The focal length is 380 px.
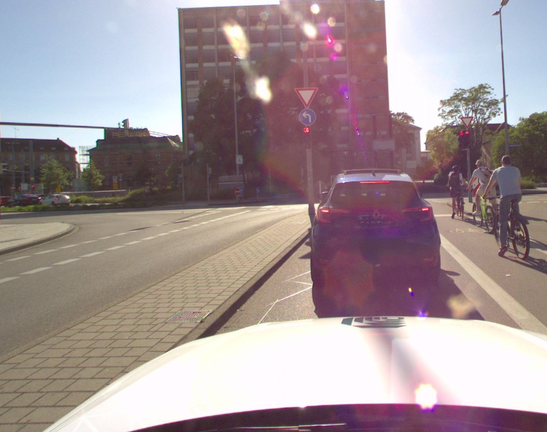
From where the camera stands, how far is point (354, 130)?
7663 cm

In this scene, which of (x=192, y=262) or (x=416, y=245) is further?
(x=192, y=262)

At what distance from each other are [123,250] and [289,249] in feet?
14.8

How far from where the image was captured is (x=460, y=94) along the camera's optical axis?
58025mm

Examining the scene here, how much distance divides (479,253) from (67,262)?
26.6 ft

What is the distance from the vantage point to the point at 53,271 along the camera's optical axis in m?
8.28

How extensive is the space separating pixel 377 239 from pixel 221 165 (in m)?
52.8

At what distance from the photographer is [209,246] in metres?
9.41

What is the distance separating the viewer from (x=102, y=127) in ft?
91.8

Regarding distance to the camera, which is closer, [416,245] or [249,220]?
[416,245]

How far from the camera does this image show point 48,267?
8.76 meters

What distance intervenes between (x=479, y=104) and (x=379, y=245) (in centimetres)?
6875

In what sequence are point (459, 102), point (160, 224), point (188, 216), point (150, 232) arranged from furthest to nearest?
point (459, 102) > point (188, 216) > point (160, 224) > point (150, 232)

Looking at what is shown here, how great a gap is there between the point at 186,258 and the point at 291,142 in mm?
49458

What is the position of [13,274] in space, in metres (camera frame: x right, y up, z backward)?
(-4.46, -0.96, -8.43)

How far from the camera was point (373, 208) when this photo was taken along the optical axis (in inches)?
191

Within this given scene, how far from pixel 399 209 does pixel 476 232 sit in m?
5.09

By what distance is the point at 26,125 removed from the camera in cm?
2428

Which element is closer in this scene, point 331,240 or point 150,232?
point 331,240

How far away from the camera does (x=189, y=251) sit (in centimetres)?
888

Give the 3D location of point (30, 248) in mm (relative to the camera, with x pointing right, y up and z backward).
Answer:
(-6294, -762, -12532)

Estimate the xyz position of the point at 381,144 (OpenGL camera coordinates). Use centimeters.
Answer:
(1617, 1042, -5500)

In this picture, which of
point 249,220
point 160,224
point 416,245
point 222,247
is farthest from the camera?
point 160,224
